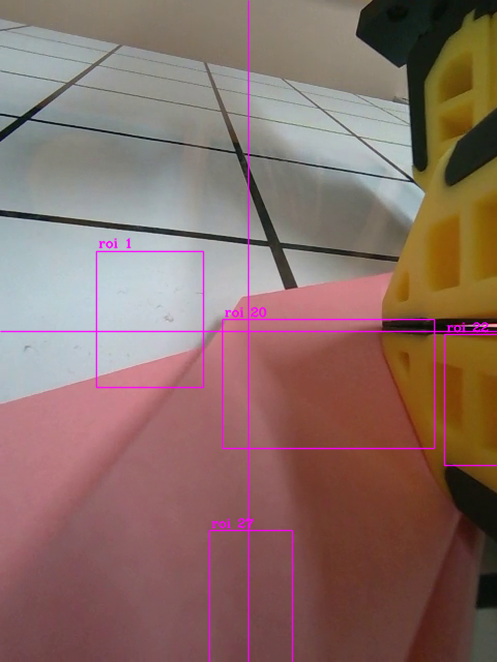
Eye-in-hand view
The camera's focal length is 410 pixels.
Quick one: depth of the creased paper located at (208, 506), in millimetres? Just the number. 55
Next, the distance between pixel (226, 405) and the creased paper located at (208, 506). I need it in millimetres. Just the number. 18
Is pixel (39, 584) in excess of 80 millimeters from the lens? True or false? False
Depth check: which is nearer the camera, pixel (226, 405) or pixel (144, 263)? pixel (226, 405)
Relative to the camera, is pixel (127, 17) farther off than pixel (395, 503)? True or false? True
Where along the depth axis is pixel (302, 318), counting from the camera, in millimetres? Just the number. 91
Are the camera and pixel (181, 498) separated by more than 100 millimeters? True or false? False
